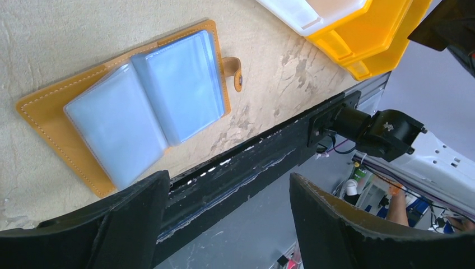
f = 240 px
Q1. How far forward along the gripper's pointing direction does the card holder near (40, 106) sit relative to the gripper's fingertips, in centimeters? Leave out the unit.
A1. 3.5

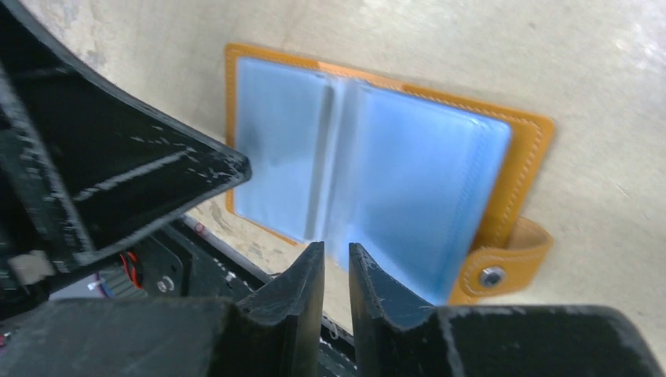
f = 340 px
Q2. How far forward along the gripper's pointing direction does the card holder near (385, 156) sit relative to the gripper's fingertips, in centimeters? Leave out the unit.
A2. 2.7

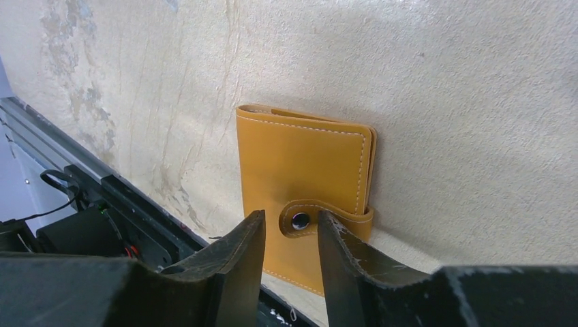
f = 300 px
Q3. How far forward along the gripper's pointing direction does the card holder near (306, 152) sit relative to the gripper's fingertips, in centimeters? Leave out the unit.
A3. 2.0

